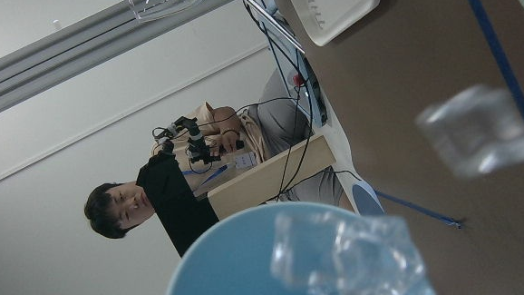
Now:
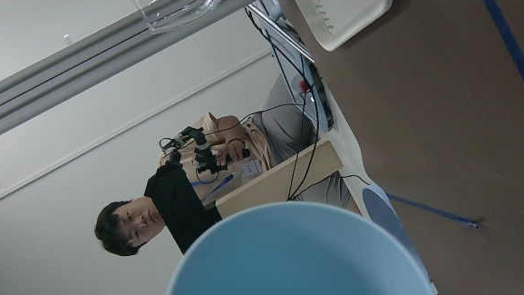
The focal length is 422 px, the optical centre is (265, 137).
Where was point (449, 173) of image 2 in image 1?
[433, 173]
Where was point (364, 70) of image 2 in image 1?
[354, 66]
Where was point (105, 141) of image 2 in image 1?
[100, 128]
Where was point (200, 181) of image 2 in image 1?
[193, 170]
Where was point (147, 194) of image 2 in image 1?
[139, 184]
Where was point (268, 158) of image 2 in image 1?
[262, 150]
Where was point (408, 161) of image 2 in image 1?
[395, 159]
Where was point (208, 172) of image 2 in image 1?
[201, 162]
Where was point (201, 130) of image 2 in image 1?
[195, 120]
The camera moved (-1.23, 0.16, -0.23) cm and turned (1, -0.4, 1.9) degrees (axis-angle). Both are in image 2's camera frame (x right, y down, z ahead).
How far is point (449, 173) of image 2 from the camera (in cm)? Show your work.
Match in image 1: (433, 173)
Lens distortion: small
Corrected for the turn = (433, 173) rotated by (-1, 0.4, -1.9) degrees = (438, 175)
Disparity in x = 438 - 449 = -11 px
Pixels from centre = 438 - 265 = 173 px
Depth = (focal length × move right - pixels from centre × move ahead) / disparity = (422 × (-1.23) - 173 × (-0.23)) / (-11) = (-519.06 - (-39.79)) / (-11) = -479.27 / (-11) = 43.6 cm
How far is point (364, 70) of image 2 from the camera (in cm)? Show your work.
Match in image 1: (354, 66)
Lens distortion: small
Corrected for the turn = (354, 66) rotated by (-1, 0.4, -1.9) degrees = (355, 70)
Disparity in x = 355 - 364 = -9 px, too small to triangulate
Estimated depth ≈ 50.4 cm
